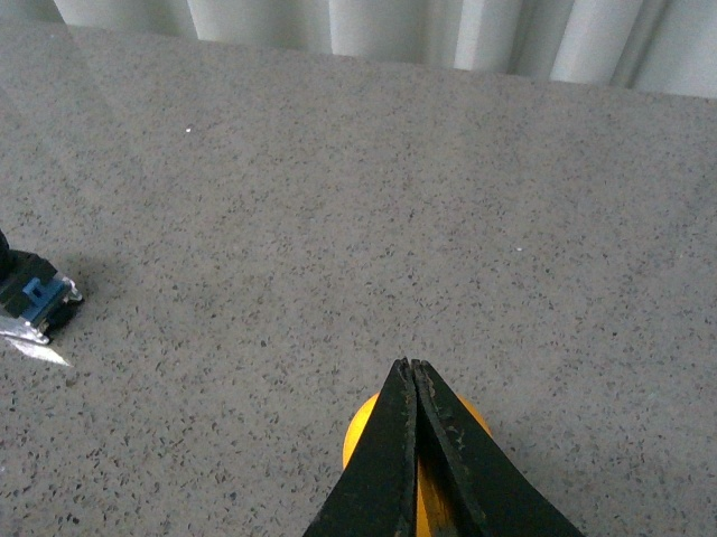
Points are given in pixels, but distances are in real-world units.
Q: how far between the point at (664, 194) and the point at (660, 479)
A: About 0.182 m.
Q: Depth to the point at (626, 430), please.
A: About 0.189 m.
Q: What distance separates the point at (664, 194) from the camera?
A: About 0.278 m.
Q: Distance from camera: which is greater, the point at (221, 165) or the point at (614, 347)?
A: The point at (221, 165).
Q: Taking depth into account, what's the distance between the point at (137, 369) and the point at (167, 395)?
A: About 0.023 m.
